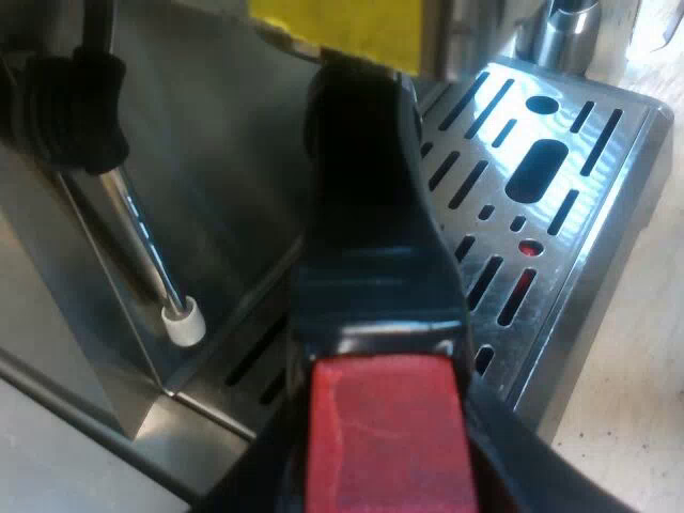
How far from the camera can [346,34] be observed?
7.9 centimetres

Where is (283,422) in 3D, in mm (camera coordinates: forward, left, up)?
(96, 10, -22)

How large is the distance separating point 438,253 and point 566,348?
18.4 centimetres

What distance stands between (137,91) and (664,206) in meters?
0.332

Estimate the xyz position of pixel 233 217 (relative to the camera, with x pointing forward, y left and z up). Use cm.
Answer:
(24.9, 4.5, 2.1)

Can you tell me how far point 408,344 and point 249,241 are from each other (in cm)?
18.2

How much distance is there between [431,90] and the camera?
0.384m

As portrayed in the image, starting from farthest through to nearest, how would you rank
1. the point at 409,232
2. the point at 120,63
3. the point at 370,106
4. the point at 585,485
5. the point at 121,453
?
1. the point at 121,453
2. the point at 120,63
3. the point at 370,106
4. the point at 409,232
5. the point at 585,485

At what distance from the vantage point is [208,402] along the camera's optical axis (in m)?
0.245

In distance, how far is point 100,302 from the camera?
21.0 centimetres

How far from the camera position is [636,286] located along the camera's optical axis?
1.167 ft

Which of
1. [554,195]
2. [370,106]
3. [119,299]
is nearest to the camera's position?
[370,106]

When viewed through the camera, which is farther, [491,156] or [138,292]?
[491,156]

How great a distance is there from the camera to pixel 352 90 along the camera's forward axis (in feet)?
0.422

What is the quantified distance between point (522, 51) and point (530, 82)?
0.087m

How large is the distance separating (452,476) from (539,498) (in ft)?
0.035

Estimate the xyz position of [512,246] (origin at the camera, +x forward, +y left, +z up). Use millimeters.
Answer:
(299, -74, 12)

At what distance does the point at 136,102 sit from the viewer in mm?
185

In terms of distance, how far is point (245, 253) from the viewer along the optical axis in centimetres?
26.4

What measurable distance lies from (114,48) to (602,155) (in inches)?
10.20

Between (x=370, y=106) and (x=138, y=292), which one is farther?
(x=138, y=292)

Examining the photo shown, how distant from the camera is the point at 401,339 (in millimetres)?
90

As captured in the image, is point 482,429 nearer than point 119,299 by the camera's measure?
Yes
